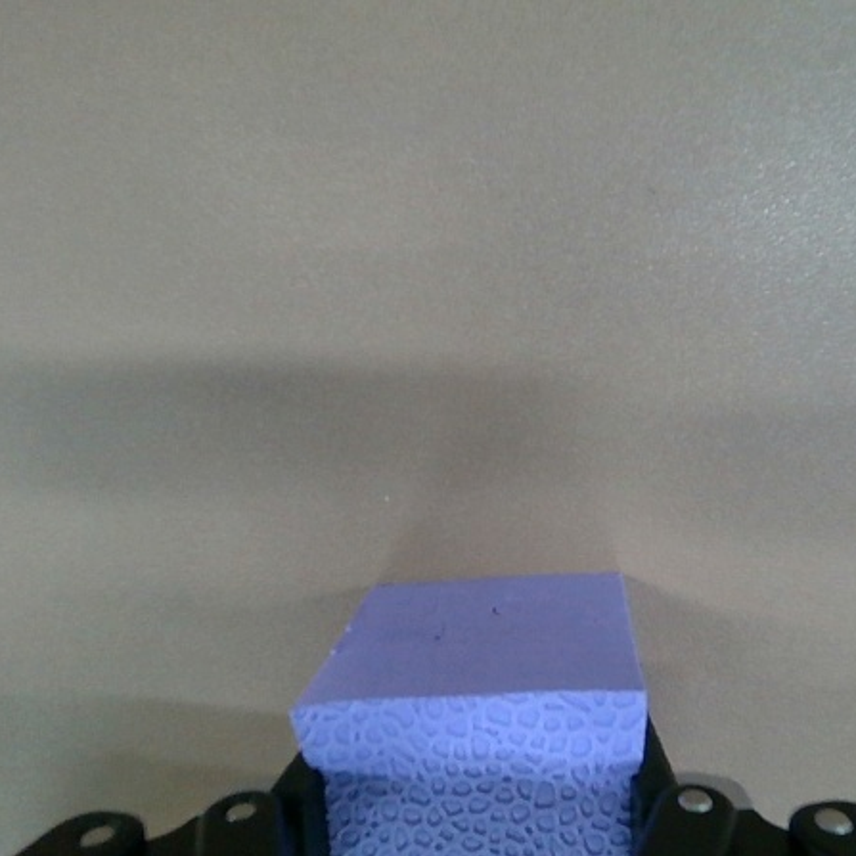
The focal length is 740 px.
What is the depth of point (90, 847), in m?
0.102
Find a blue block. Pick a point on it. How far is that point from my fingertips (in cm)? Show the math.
Where the fingertips would meet: pixel (488, 732), depth ≈ 16.4 cm
Blue block: pixel (470, 722), depth ≈ 12.1 cm
Ahead = object depth - fingertip depth = 12.1 - 16.4 = -4.3 cm
Right of the fingertips ≈ 0.0 cm
Down from the fingertips ≈ -1.7 cm
Total distance = sqrt(ahead^2 + right^2 + down^2) = sqrt((-4.3)^2 + 0.0^2 + (-1.7)^2) = 4.6 cm
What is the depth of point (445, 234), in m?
0.163
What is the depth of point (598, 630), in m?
0.144
